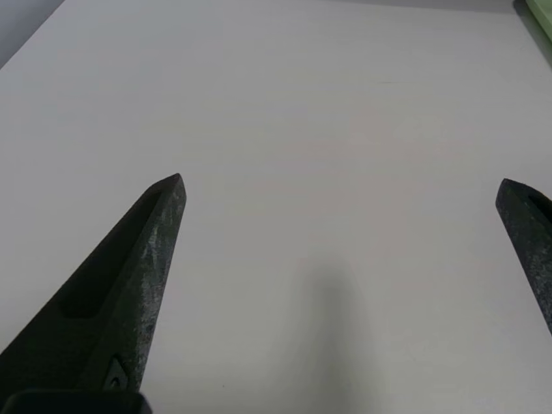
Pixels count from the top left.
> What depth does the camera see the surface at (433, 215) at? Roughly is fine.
22 cm
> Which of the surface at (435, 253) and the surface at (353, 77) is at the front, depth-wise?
the surface at (435, 253)
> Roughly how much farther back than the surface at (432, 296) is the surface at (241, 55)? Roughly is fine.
13 cm
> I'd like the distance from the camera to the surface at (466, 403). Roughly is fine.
16 cm
